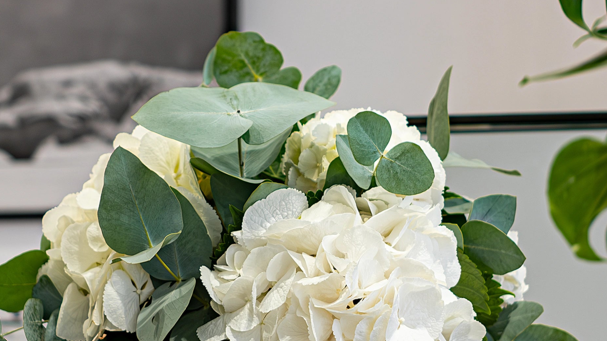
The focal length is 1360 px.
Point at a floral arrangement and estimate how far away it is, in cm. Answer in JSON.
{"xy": [266, 280], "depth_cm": 79.1}
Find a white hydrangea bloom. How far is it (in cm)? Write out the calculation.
Position in the image: (344, 308)
Edge pixels: (212, 298), (482, 326)
Span in the image = sqrt((482 - 212)^2 + (326 - 298)^2) = 271 px
True span: about 15.7 cm
Depth = focal length * true span / span in the image = 1360 * 15.7 / 271 = 78.8 cm
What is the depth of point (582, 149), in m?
1.220
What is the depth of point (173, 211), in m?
0.807
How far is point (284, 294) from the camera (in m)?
0.780
